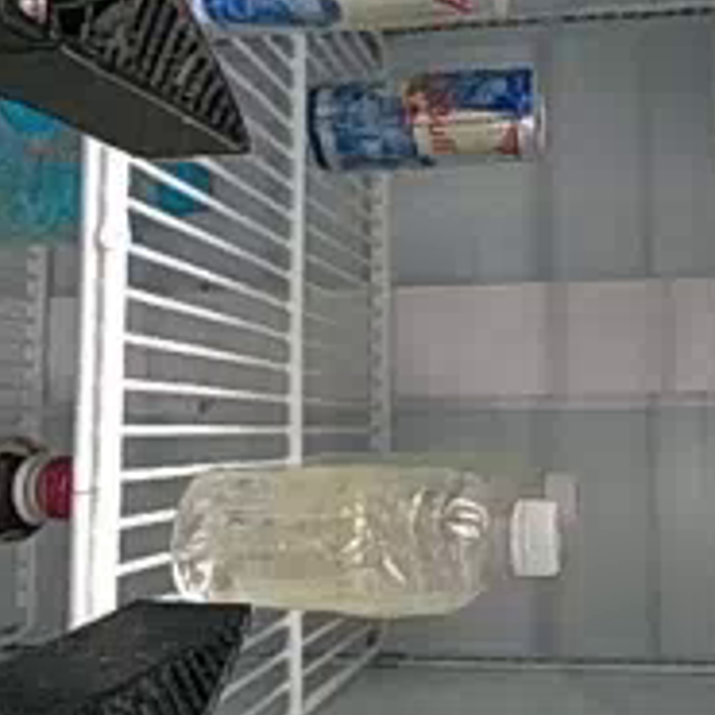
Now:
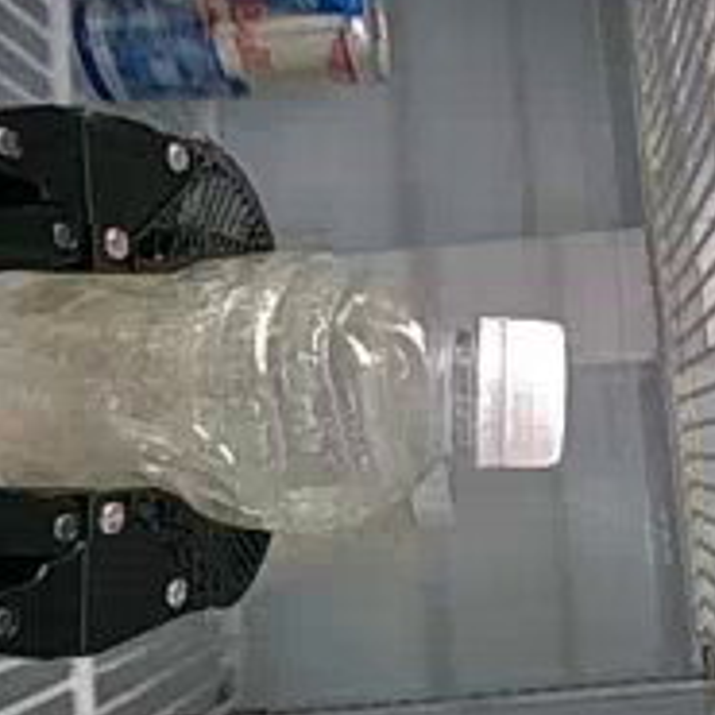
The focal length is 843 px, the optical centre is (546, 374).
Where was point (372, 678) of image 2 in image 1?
[489, 637]
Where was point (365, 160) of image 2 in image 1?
[509, 201]
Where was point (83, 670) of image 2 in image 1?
[294, 613]
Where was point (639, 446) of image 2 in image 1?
out of view
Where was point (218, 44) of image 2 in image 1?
[415, 131]
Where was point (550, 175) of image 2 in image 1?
[667, 223]
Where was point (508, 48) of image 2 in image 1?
[638, 110]
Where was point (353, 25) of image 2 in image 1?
[524, 121]
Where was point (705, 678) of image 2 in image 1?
out of view
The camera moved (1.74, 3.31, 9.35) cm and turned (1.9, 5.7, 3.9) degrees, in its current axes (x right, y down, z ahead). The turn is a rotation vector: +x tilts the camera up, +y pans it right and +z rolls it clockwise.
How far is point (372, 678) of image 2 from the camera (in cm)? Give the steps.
Same point in image 1: (489, 637)
Lens distortion: small
Without the rotation = (489, 637) rotated by (-1.9, -5.7, -3.9) degrees = (422, 677)
Disparity in x = 422 − 372 = 50 px
Pixels from centre = 422 − 546 = -124 px
Depth = (focal length × move right − pixels from centre × move ahead) / disparity = (843 × 1.74 − (-124) × 9.35) / 50 = (1466.82 − (-1159.4)) / 50 = 2626.22 / 50 = 52.5 cm
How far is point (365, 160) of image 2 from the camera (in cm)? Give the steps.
Same point in image 1: (509, 201)
Lens distortion: small
Without the rotation = (509, 201) rotated by (-1.9, -5.7, -3.9) degrees = (414, 234)
Disparity in y = 234 − 160 = 74 px
Pixels from centre = 234 − 374 = -140 px
Depth = (focal length × move down − pixels from centre × move ahead) / disparity = (843 × 3.31 − (-140) × 9.35) / 74 = (2790.33 − (-1309)) / 74 = 4099.33 / 74 = 55.4 cm
